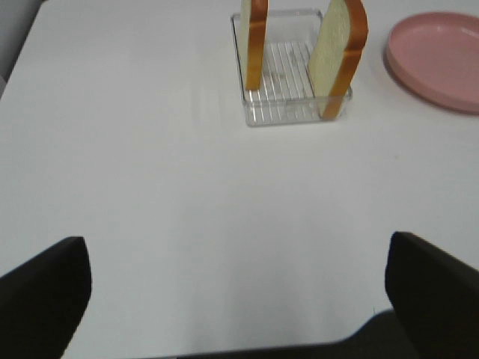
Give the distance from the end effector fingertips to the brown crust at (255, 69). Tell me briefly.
About 0.394 m.
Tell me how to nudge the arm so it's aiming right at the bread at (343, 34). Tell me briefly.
0.120 m right and 0.060 m up should do it.
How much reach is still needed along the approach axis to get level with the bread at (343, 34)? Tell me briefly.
Roughly 0.329 m.
